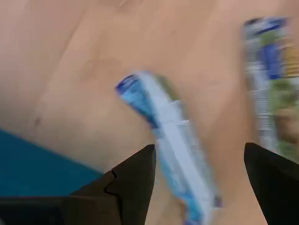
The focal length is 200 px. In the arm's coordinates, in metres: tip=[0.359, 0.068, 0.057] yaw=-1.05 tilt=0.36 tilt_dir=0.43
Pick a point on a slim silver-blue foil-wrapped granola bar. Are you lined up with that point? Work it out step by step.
Slim silver-blue foil-wrapped granola bar: at (169, 141)
Where the gripper would land: (191, 140)
Gap right in the image ~ -0.017 m
Gap up in the image ~ 0.000 m
Image right, in the arm's axes = (cos(yaw), sin(yaw)) = (cos(-1.05), sin(-1.05)) = (0.498, -0.867)
Image up, in the arm's axes = (-sin(yaw), cos(yaw)) = (0.867, 0.498)
Move = gap right * image right + gap up * image up = -0.017 * (0.498, -0.867) + 0.000 * (0.867, 0.498) = (-0.008, 0.015) m
New position = tip + move = (0.359, 0.068) + (-0.008, 0.015) = (0.351, 0.083) m
Length of the move = sqrt((-0.008)**2 + 0.015**2) = 0.017 m
Lined up (within 0.02 m)? 0.017 < 0.02, so yes
